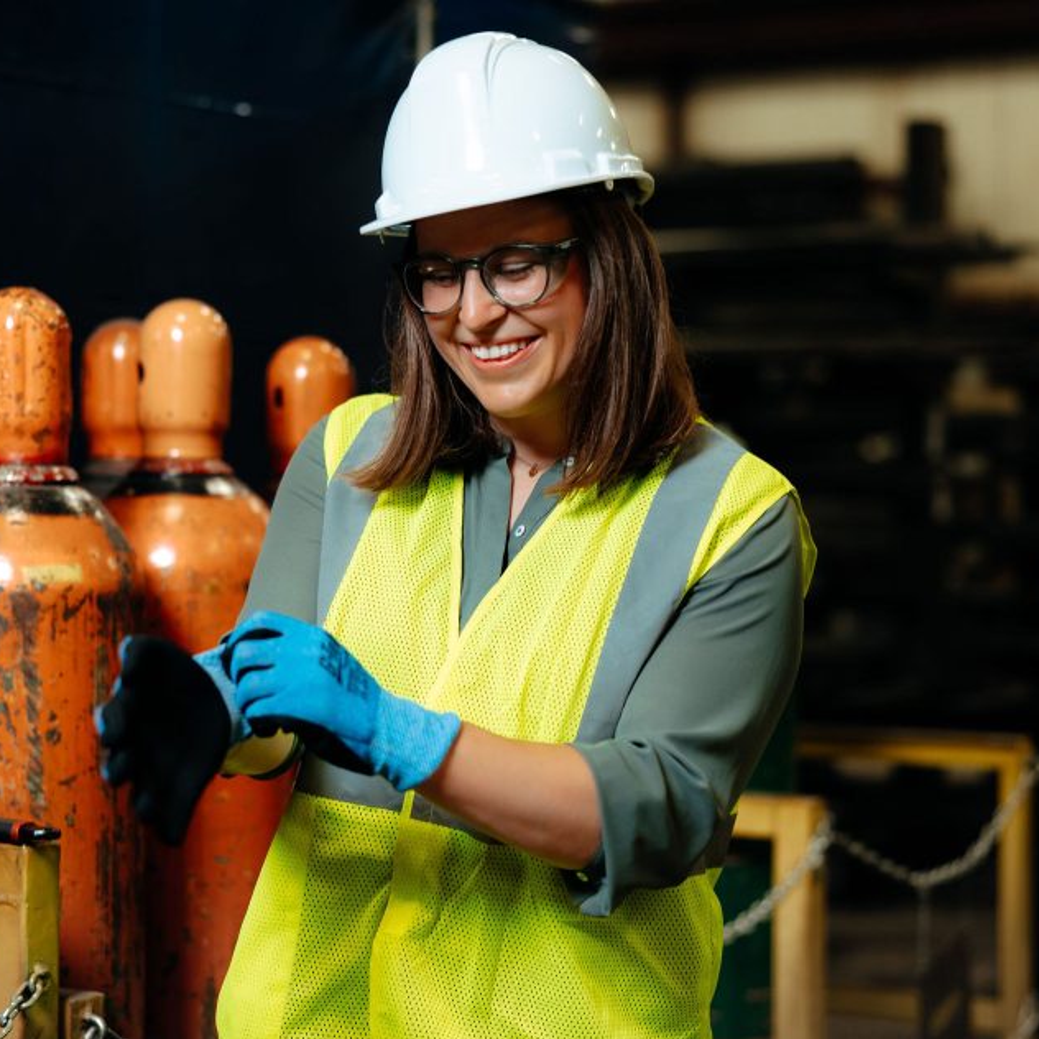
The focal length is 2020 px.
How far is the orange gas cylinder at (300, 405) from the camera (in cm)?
307.6
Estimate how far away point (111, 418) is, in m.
3.000
